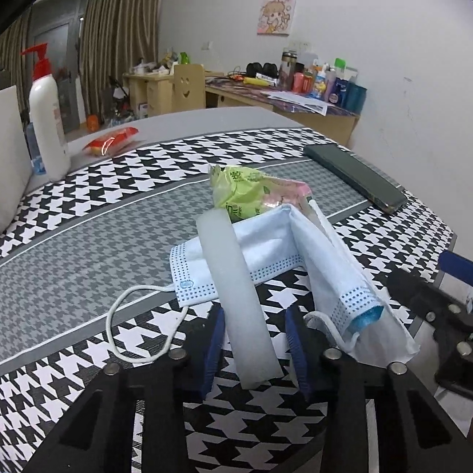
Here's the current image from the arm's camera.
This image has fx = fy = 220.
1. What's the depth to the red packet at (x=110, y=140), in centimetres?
Roughly 23.2 centimetres.
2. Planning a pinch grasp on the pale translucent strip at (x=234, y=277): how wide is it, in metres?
Roughly 0.021 metres.
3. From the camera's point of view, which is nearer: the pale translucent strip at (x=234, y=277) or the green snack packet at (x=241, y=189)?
The pale translucent strip.
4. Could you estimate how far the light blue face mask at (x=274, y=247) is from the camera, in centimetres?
Roughly 14.5 centimetres.
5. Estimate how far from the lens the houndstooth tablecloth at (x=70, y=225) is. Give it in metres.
Roughly 0.156 metres.
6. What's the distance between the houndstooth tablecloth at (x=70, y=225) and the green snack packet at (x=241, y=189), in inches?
Roughly 6.4 inches.
